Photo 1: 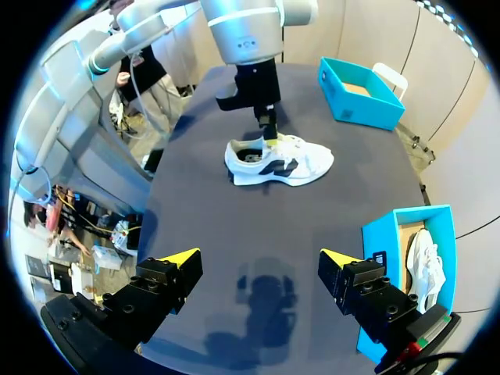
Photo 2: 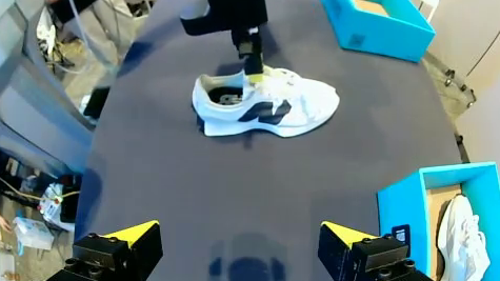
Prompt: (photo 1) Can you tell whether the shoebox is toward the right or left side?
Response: Right.

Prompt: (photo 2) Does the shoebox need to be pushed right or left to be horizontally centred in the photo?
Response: Left.

